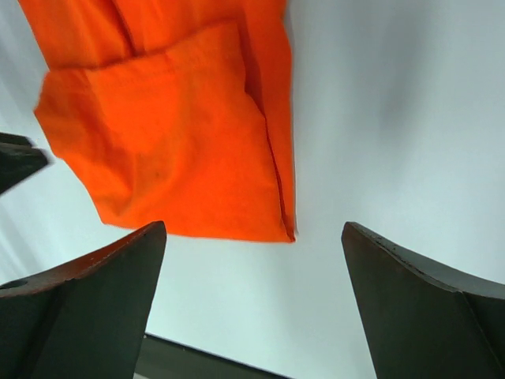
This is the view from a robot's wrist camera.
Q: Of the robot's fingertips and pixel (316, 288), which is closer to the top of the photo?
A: the robot's fingertips
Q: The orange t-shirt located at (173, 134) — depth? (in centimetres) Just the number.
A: 22.5
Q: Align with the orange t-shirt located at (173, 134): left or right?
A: left
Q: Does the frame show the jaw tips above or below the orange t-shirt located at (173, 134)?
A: below
